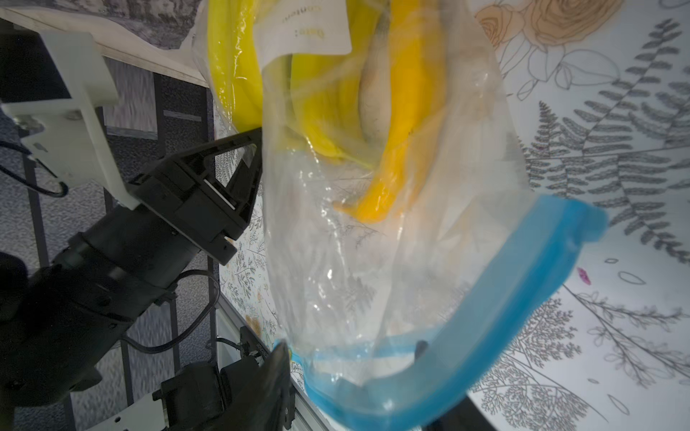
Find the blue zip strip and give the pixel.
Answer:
(504,298)

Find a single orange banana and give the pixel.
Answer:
(403, 149)

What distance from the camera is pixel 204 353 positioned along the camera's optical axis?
0.661 metres

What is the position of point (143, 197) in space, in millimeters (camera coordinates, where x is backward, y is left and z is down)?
(-136, 115, -10)

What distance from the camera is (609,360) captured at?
120 millimetres

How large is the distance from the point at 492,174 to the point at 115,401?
0.848 m

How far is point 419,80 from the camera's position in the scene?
154mm

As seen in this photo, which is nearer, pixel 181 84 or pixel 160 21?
pixel 160 21

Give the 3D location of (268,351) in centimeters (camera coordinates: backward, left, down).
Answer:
(-41.6, 13.6, 21.5)

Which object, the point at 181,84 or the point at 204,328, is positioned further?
the point at 204,328

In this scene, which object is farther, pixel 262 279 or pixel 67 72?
pixel 262 279

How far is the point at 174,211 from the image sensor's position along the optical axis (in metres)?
0.144

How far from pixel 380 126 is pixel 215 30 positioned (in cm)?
14.2

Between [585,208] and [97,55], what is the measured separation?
27.2 centimetres

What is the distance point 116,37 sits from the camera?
321 mm

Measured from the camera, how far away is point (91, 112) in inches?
5.20

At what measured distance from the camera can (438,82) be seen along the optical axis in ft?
0.508

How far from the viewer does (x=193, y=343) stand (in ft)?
2.101

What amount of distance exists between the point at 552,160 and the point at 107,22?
46.8 centimetres
